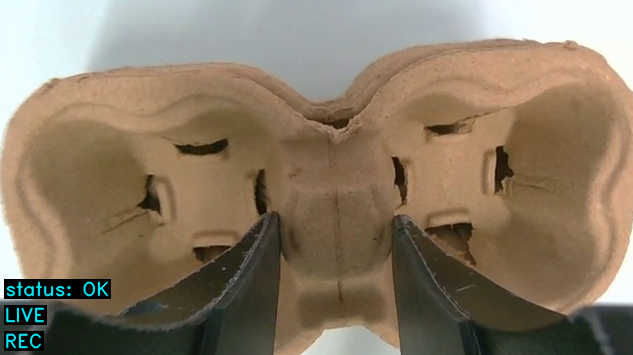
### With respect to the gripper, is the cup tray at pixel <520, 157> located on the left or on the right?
right

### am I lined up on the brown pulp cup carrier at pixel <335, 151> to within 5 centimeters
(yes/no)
yes

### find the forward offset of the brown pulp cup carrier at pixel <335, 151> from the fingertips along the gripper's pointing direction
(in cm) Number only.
1

